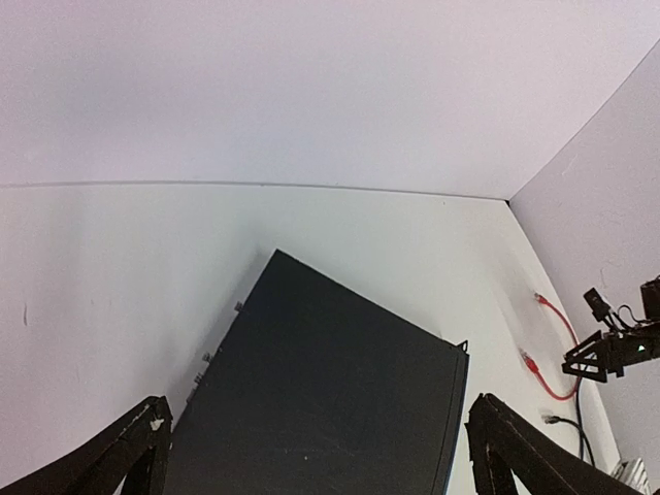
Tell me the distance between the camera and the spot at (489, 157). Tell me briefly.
It's roughly 63.2 cm from the lens.
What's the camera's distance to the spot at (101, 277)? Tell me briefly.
Estimated at 34.5 cm.
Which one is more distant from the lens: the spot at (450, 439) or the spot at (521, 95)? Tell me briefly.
The spot at (521, 95) is more distant.
